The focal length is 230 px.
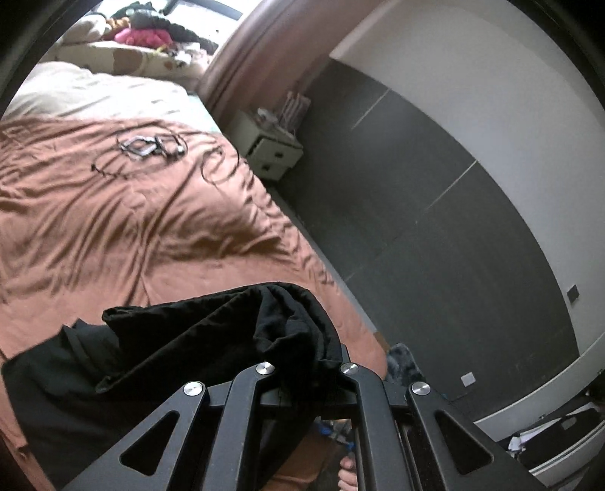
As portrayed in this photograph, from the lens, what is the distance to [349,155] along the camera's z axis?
134.8 centimetres

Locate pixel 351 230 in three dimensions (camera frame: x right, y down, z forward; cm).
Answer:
(29.6, -19.3, 143.8)

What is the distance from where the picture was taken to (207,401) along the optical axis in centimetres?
6.1

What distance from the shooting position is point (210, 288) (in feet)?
1.344

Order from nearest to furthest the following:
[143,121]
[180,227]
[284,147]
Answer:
[180,227] → [143,121] → [284,147]

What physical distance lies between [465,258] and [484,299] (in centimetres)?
28.0

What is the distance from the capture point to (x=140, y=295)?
1.004 ft

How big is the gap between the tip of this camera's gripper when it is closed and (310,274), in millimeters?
496

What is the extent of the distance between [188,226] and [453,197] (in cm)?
125.3

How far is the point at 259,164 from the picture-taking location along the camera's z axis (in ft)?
4.533

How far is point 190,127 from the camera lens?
68.3cm

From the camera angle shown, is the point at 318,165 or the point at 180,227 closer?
the point at 180,227

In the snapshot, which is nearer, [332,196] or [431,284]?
[431,284]

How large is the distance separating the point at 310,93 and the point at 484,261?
161.8cm

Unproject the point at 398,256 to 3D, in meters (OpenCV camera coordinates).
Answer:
(0.560, -0.026, 1.294)

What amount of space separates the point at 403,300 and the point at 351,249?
0.465 m

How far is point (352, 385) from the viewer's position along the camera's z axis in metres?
0.072

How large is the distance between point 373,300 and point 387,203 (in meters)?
0.623

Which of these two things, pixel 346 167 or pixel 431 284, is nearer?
pixel 431 284

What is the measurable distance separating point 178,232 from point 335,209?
118.5 centimetres

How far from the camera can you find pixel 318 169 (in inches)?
58.48

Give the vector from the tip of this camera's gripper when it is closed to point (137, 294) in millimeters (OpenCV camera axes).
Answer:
(-272, 21, 173)

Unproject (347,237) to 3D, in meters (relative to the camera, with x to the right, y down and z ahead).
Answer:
(0.277, -0.149, 1.460)

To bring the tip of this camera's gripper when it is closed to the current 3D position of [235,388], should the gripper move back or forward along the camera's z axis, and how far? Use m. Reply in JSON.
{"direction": "back", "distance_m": 0.063}

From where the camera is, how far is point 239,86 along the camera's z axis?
1100 mm

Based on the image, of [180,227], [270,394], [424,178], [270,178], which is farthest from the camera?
[270,178]

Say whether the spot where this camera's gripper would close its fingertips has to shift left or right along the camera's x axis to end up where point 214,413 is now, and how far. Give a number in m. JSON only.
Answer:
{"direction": "left", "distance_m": 0.030}
